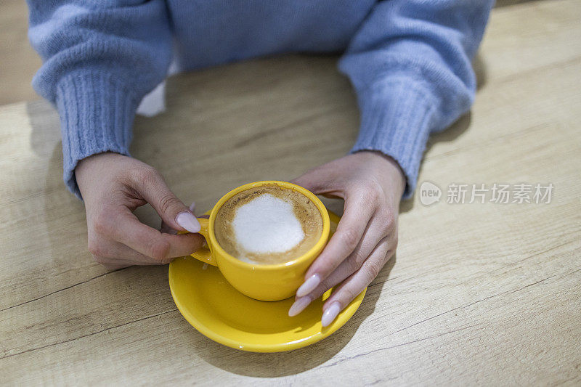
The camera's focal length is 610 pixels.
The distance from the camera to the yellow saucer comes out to 46.8 centimetres.
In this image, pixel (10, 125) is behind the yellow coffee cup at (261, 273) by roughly 20.0 centimetres.
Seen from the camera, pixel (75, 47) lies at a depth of 56.5 centimetres.
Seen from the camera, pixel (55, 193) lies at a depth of 57.2 centimetres.
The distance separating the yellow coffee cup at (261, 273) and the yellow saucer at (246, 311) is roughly 5.1 centimetres.
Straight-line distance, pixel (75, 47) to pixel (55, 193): 13.7 centimetres.
